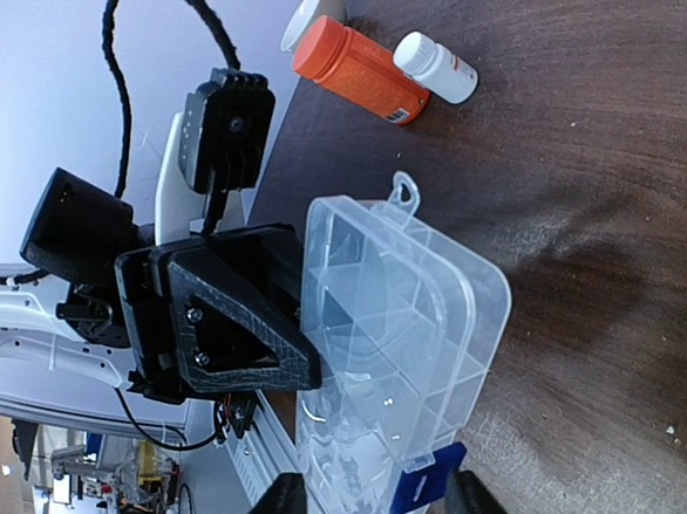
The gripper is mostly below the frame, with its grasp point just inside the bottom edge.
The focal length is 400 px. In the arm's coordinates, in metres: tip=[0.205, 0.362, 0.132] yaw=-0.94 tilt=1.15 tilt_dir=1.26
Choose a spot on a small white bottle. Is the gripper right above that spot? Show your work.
Small white bottle: at (427, 61)
Where the gripper would land: (404, 488)
Gap right in the picture ≈ -0.019 m (measured parallel to the ground, though from here the point appears right of the landing spot)
Gap up in the picture ≈ 0.245 m
Picture right, in the arm's axes = (cos(yaw), sin(yaw)) = (cos(-0.94), sin(-0.94)) = (0.590, -0.808)
Picture up, in the arm's axes = (-sin(yaw), cos(yaw)) = (0.808, 0.590)
Move = gap right * picture right + gap up * picture up = -0.019 * (0.590, -0.808) + 0.245 * (0.808, 0.590) = (0.187, 0.160) m
Target = tip + move = (0.205, 0.362) + (0.187, 0.160) = (0.392, 0.522) m
Length of the move = sqrt(0.187^2 + 0.160^2) = 0.246 m
Lined up (within 0.02 m)? 0.246 >= 0.02, so no
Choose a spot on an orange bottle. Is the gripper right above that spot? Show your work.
Orange bottle: at (335, 57)
Where the gripper would land: (404, 488)
Gap right in the picture ≈ -0.065 m
Gap up in the picture ≈ 0.264 m
Picture right, in the arm's axes = (cos(yaw), sin(yaw)) = (cos(-0.94), sin(-0.94)) = (0.590, -0.808)
Picture up, in the arm's axes = (-sin(yaw), cos(yaw)) = (0.808, 0.590)
Move = gap right * picture right + gap up * picture up = -0.065 * (0.590, -0.808) + 0.264 * (0.808, 0.590) = (0.175, 0.208) m
Target = tip + move = (0.205, 0.362) + (0.175, 0.208) = (0.380, 0.570) m
Length of the move = sqrt(0.175^2 + 0.208^2) = 0.272 m
Lined up (within 0.02 m)? 0.272 >= 0.02, so no
